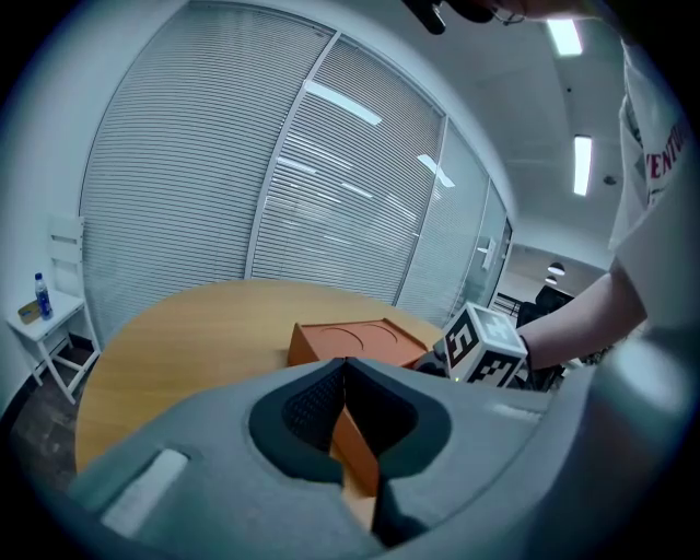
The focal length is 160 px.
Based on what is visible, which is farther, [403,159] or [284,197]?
[403,159]

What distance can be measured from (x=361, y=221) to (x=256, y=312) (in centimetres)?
79.0

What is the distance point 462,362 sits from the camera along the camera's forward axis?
0.467 feet

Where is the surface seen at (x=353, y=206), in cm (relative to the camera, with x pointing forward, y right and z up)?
(92.5, 2.9, 42.3)

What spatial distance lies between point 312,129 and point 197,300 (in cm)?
92.0

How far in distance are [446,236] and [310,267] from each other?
1.315 metres

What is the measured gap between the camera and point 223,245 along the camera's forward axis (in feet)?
2.223

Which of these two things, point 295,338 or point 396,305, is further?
point 396,305

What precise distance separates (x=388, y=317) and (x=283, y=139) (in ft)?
3.175

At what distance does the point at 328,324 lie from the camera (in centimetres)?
32.6

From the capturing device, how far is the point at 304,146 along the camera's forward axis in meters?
0.692

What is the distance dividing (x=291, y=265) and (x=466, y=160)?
77.85 inches

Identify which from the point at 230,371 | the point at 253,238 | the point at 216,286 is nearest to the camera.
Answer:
the point at 230,371

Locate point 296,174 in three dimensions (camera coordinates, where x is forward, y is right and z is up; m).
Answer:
(0.729, -0.260, 0.520)

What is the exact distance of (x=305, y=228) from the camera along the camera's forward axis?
0.841m

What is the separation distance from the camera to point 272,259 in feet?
2.660

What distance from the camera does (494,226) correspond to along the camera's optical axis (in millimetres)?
1998

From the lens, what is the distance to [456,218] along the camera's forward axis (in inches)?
56.35

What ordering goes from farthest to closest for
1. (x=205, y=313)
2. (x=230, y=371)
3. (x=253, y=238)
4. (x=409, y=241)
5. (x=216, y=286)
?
(x=409, y=241) → (x=253, y=238) → (x=216, y=286) → (x=205, y=313) → (x=230, y=371)

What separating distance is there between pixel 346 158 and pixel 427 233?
87.4 centimetres

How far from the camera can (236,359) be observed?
0.791 ft

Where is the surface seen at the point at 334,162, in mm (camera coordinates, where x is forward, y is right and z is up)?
(789, -80, 629)

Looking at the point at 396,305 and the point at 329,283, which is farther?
the point at 396,305
